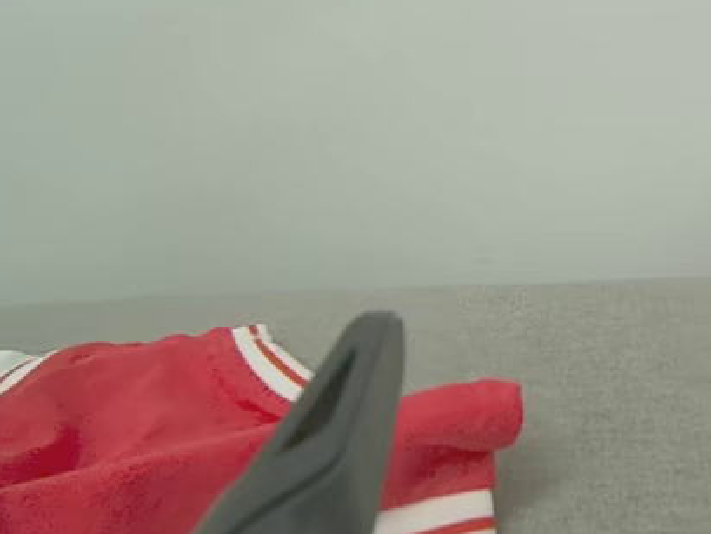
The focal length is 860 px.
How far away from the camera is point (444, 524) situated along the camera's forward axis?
0.797 ft

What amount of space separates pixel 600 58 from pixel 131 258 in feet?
1.23

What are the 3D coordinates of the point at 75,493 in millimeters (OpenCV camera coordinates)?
(-68, 57, 233)

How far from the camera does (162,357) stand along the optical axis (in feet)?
1.13

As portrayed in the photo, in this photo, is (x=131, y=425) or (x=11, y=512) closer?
(x=11, y=512)

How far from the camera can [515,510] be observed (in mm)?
259

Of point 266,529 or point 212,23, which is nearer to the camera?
point 266,529

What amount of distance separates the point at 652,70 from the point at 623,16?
38 mm

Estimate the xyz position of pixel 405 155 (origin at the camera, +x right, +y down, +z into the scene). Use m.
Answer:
(0.034, -0.075, 0.580)

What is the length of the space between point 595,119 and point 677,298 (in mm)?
190

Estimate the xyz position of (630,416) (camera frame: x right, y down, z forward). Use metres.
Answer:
(0.096, 0.053, 0.289)

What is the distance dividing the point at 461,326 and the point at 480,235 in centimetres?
21.5

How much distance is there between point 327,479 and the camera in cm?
8.4

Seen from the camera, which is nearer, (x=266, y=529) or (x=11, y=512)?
(x=266, y=529)

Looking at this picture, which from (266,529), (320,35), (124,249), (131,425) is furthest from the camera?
(124,249)

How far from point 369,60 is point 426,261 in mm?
144

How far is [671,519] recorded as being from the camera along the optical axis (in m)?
0.24

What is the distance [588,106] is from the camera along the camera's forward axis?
52.6cm

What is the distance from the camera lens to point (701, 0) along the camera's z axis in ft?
1.57

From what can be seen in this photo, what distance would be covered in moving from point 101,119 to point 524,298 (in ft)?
1.17

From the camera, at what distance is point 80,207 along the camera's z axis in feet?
2.21

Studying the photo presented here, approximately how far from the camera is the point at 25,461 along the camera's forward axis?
28.5cm

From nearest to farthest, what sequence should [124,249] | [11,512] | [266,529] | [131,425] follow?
[266,529] < [11,512] < [131,425] < [124,249]
